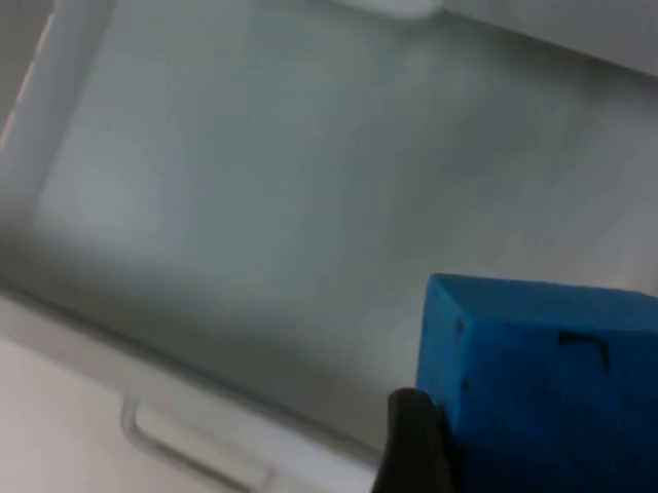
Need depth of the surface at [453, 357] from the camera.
Roughly 0.107 meters from the viewpoint.
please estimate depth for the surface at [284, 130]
Its depth is about 0.303 meters.
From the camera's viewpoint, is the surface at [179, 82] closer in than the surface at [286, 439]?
no
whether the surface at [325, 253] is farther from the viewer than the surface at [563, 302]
yes
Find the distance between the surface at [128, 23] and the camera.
Its depth is about 0.295 meters.
